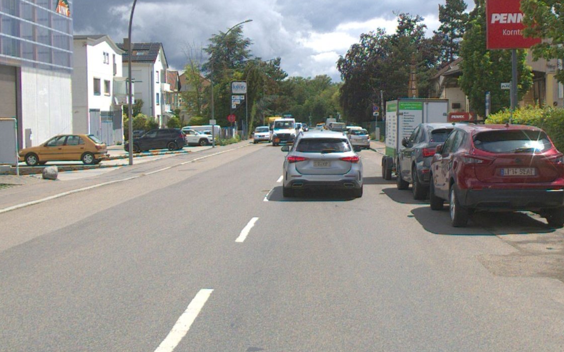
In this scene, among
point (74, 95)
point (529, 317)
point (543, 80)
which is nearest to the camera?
point (529, 317)

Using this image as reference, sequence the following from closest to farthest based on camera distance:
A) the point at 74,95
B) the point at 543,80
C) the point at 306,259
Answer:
1. the point at 306,259
2. the point at 543,80
3. the point at 74,95

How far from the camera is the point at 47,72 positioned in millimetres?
57176

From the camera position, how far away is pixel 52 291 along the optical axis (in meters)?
8.20

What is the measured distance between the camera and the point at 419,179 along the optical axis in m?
17.7

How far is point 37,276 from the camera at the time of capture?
915 cm

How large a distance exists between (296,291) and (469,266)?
2.57m

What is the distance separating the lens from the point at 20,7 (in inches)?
2054

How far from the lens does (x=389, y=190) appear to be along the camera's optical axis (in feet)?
67.5

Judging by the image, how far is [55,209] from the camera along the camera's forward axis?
58.2 ft

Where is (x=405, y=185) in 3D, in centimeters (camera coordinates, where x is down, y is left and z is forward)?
(24, -313, 2051)

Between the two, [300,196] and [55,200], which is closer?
[300,196]

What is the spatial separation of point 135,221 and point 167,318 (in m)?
7.80

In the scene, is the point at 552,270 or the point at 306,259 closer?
the point at 552,270

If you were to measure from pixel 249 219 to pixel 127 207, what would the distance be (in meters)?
4.01

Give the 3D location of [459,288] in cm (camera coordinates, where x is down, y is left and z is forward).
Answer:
(107, -177, 808)

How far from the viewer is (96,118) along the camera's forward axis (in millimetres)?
74881

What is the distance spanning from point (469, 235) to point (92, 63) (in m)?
65.9

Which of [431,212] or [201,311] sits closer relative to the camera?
[201,311]

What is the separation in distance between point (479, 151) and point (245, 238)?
387cm

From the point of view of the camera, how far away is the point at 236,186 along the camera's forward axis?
22.5m

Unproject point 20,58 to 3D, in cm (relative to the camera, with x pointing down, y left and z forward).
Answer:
(-713, 1659, 5236)

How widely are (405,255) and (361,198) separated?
7.71 metres
